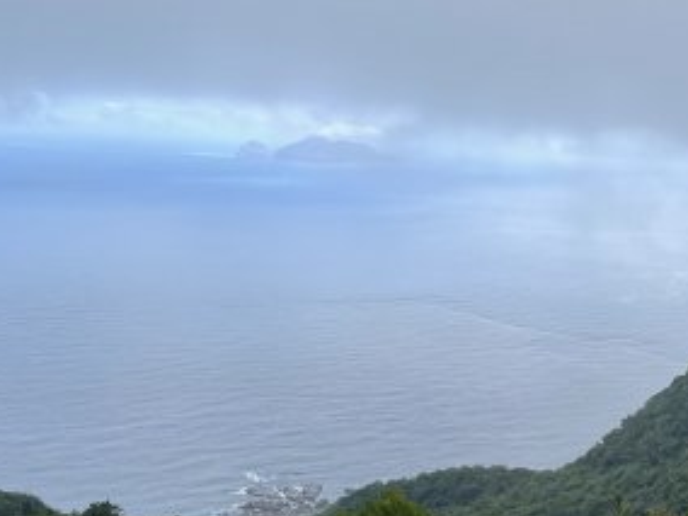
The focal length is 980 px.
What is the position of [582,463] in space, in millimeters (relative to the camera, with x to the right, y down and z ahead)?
(13623, 11707, 55326)

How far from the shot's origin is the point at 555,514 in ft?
145

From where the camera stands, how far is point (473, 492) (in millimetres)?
55697

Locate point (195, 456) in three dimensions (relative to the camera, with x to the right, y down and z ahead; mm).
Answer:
(-10731, 14449, 72658)

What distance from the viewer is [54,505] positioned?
210 ft

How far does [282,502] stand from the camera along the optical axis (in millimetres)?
62630

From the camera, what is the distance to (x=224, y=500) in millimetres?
63841

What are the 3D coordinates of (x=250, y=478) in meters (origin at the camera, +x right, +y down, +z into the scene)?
(-6.26, 15.03, 67.88)

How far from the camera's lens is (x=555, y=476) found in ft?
175

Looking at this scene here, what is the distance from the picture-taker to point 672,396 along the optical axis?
60507 millimetres

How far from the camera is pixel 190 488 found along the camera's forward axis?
218 feet

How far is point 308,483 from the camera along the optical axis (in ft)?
220
